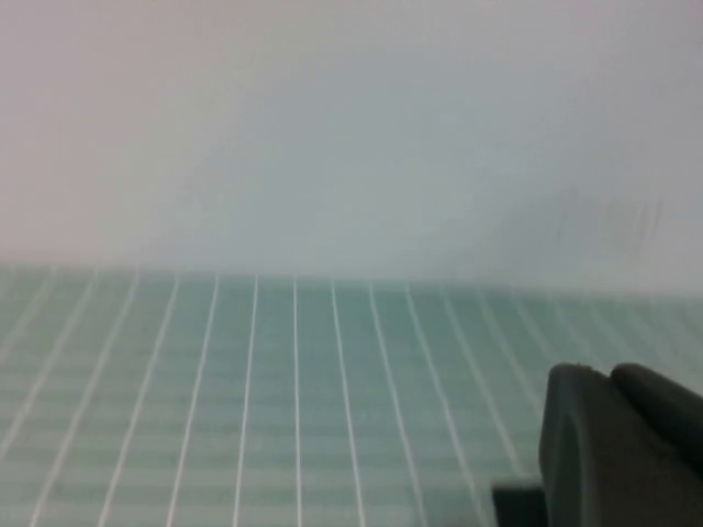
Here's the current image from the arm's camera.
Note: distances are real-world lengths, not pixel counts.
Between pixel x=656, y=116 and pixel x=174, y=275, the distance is 59 cm.
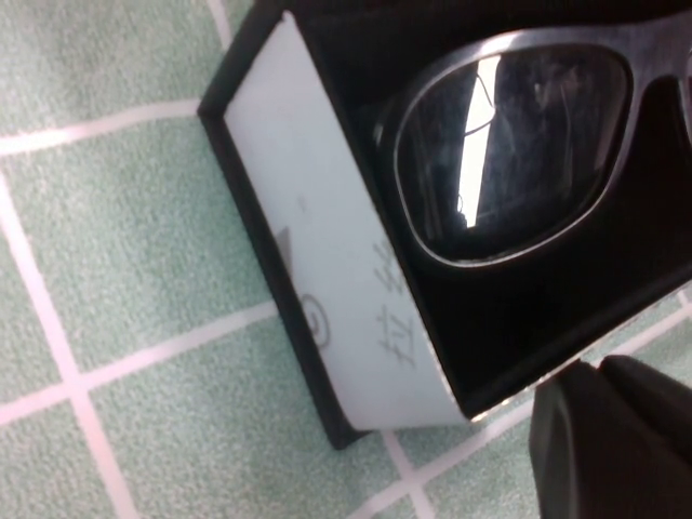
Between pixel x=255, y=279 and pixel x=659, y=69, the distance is 9 cm.
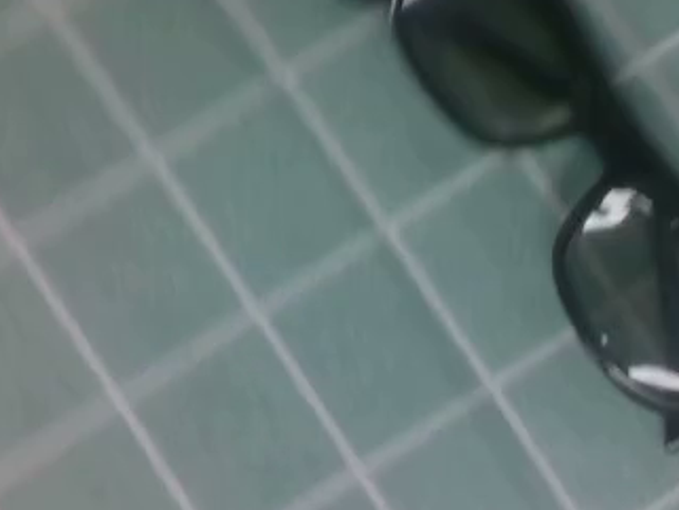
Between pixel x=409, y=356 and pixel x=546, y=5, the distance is 10 cm.
